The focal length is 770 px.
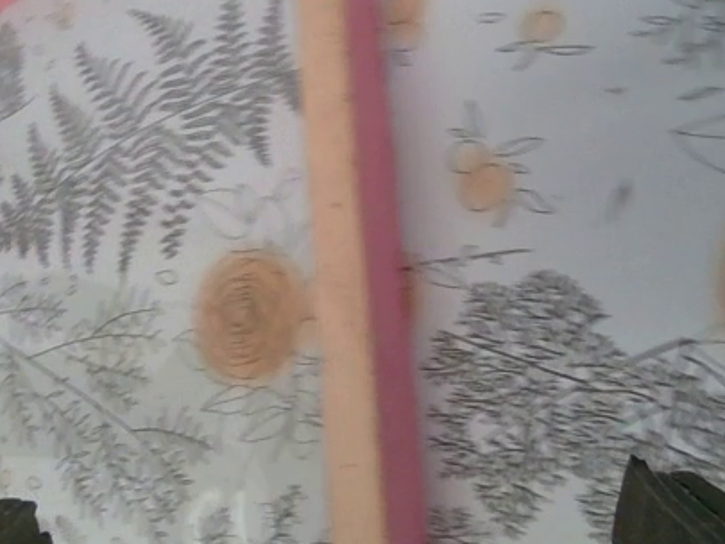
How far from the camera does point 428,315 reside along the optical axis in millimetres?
196

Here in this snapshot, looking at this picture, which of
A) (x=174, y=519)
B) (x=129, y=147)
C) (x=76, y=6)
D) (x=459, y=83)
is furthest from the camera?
(x=76, y=6)

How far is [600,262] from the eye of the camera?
177mm

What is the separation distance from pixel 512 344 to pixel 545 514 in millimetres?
39

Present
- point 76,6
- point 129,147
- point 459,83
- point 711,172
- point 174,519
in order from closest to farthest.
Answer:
point 711,172 → point 459,83 → point 174,519 → point 129,147 → point 76,6

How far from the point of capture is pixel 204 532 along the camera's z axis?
22.0cm

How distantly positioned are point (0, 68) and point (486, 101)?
0.223 metres

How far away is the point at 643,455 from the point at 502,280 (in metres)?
0.050

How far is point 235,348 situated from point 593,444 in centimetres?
10.5

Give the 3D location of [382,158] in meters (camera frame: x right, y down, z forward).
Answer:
(0.005, -0.030, 0.203)

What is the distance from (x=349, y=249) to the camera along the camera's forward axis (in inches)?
7.35

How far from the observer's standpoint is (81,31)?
290 mm

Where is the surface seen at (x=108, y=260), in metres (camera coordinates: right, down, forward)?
(-0.088, -0.004, 0.260)

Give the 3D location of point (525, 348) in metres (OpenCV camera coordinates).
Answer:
(0.038, 0.018, 0.182)

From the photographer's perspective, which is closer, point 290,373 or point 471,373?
point 471,373

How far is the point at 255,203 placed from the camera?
231 millimetres

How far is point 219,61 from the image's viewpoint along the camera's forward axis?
0.249 m

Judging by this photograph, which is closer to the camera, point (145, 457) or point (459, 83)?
point (459, 83)

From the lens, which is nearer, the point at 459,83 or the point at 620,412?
the point at 620,412

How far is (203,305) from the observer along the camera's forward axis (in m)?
0.235

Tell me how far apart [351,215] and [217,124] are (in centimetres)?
7.9

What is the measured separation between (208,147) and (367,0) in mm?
69

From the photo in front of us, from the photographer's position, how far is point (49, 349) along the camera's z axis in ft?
0.881
